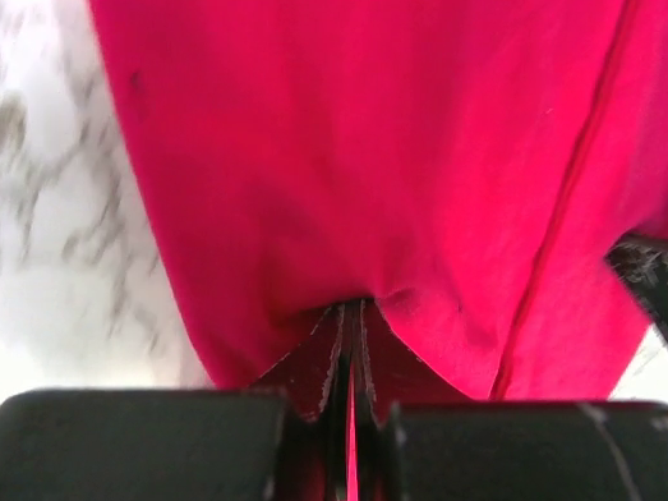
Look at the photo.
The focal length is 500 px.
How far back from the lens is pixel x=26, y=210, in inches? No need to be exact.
approximately 4 in
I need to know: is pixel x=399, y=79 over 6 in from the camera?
nope
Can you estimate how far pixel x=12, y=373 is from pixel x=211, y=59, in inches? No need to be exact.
approximately 3 in
